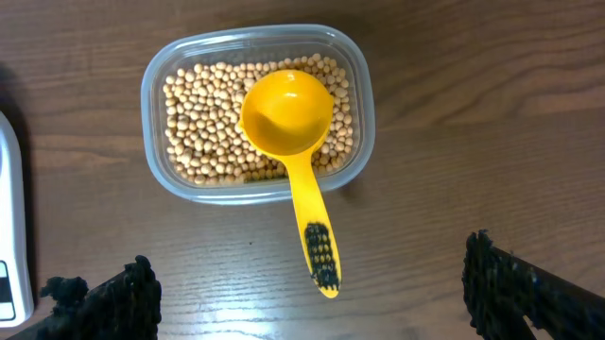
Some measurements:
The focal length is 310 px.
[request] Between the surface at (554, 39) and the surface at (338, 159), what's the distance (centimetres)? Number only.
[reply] 24.4
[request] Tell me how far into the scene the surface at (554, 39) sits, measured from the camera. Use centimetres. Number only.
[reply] 28.4
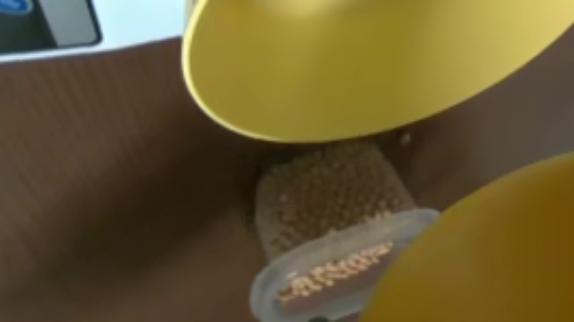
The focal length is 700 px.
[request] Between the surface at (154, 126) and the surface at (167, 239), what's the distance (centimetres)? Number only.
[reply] 15.7
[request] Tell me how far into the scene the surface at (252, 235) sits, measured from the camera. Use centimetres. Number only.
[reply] 54.6
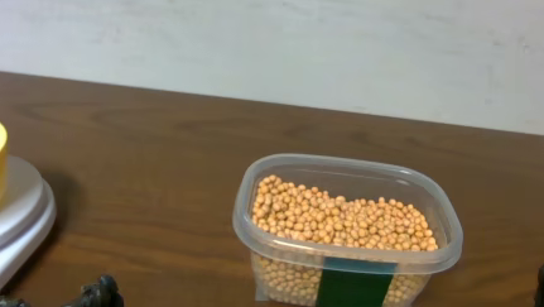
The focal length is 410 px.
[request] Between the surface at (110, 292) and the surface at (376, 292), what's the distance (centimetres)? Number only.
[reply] 21.4
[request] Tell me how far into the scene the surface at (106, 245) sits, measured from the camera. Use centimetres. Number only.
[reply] 34.1
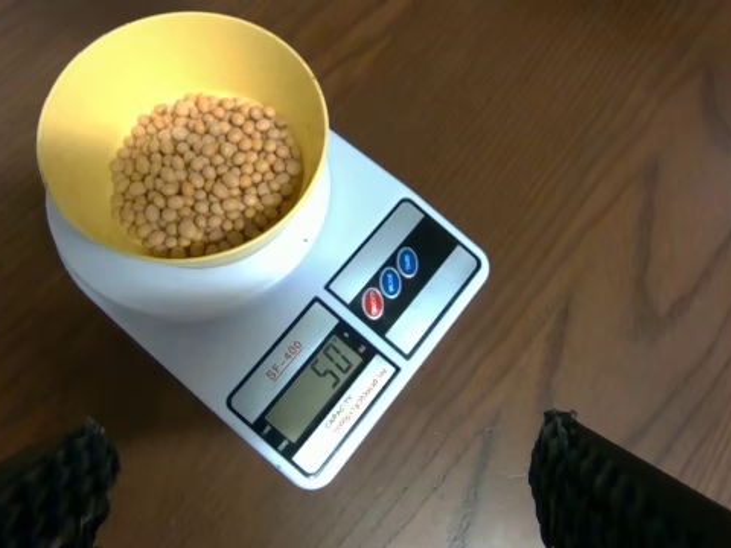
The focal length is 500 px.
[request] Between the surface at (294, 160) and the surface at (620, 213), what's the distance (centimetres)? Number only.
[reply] 20.0
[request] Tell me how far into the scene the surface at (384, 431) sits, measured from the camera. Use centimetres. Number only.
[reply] 25.2
